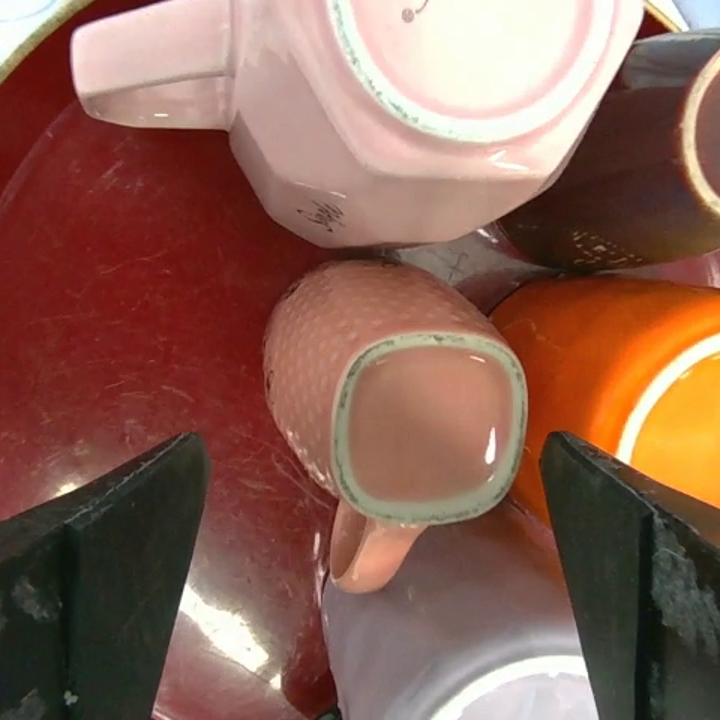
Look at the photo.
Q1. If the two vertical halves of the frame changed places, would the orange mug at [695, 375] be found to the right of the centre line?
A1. No.

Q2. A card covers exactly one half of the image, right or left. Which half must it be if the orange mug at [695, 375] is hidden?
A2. Right.

